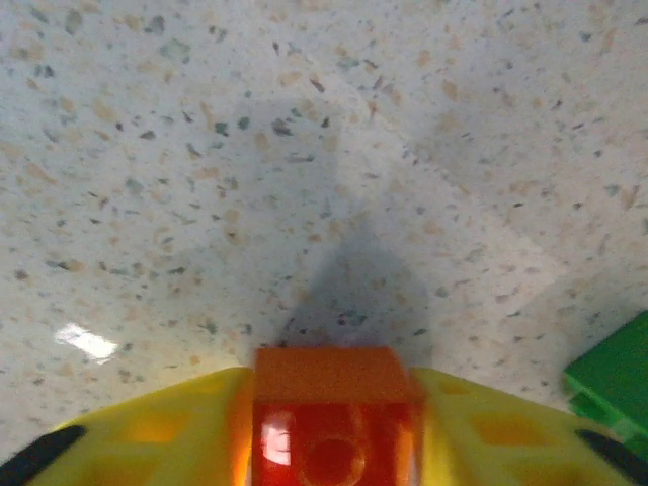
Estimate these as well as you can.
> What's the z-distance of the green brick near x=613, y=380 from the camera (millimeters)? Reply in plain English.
The green brick near x=613, y=380 has a depth from the camera of 94 mm.
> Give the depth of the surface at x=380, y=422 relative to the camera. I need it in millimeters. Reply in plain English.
The surface at x=380, y=422 sits 73 mm from the camera.
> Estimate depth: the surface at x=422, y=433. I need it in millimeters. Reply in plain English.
The distance between the lens and the surface at x=422, y=433 is 75 mm.
